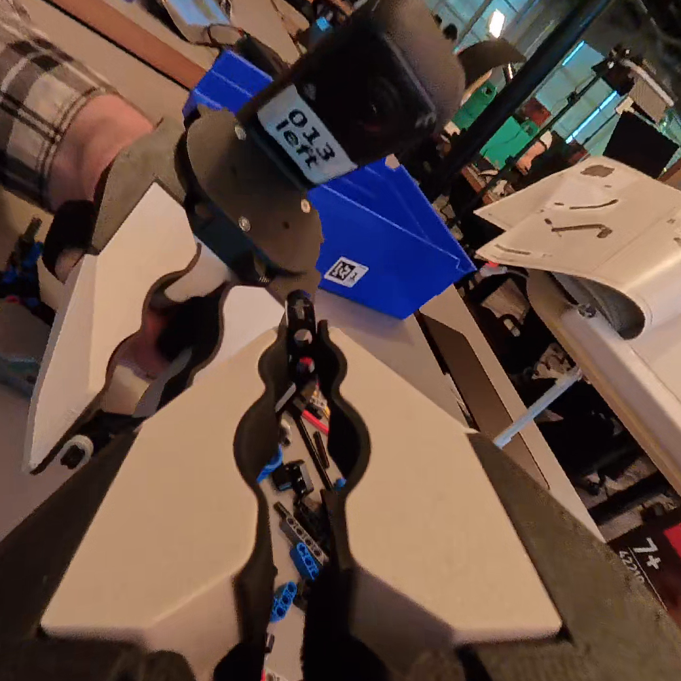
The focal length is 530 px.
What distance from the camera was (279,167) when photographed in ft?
0.77

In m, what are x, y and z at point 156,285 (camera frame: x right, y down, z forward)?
(-0.061, -0.017, 0.170)

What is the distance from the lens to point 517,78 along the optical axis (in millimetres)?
1107

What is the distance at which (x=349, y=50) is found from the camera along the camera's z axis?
0.580 ft

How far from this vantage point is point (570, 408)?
91.96 inches

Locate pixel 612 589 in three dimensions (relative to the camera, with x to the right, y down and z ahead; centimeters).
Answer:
(3.5, 3.3, 6.9)

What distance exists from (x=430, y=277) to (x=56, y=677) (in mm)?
571

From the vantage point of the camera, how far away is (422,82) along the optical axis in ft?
0.57

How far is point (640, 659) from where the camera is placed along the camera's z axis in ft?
0.20

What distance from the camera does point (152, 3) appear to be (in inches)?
29.71

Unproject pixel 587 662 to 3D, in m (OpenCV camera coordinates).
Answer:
(0.028, 0.037, 0.060)

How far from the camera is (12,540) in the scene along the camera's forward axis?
69 mm

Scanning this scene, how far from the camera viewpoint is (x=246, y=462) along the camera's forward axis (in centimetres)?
8.9
